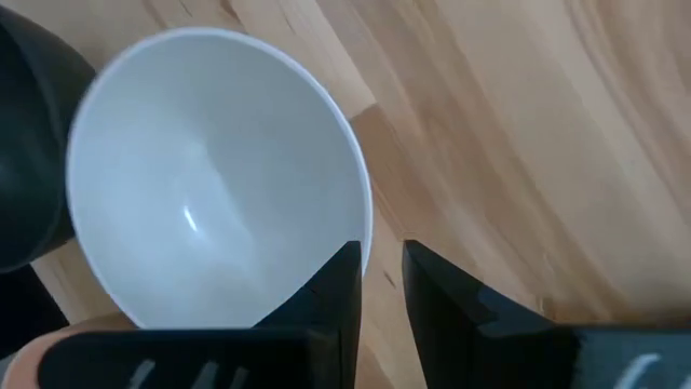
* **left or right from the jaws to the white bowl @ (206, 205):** left
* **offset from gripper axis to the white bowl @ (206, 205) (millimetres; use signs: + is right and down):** [-100, 26]
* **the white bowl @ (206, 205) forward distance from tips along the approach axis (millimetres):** 103
